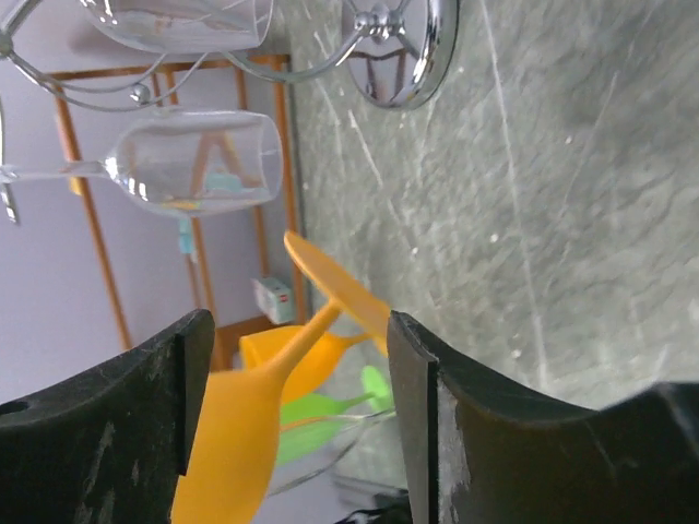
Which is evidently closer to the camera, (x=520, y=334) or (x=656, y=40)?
(x=656, y=40)

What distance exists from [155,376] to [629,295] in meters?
0.285

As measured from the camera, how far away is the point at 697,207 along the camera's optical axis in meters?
0.248

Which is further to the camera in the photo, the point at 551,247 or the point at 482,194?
the point at 482,194

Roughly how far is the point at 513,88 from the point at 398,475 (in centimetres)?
51.8

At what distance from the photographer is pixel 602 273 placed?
0.994 feet

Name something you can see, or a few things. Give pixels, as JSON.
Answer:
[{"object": "orange stem", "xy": [312, 328]}]

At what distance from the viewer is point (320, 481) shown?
89.7cm

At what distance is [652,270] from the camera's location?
27.5 centimetres

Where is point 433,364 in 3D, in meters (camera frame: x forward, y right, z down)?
(0.094, 0.016, 0.020)

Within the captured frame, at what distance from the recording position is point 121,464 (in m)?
0.076

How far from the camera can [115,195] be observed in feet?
3.034

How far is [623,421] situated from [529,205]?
0.321m

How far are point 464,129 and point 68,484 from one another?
366 mm

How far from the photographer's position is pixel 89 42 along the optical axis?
636mm

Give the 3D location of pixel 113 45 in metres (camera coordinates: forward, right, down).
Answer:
(0.657, -0.341, -0.313)

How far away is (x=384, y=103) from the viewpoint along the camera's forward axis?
431 mm

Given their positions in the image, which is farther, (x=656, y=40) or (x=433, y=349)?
(x=656, y=40)
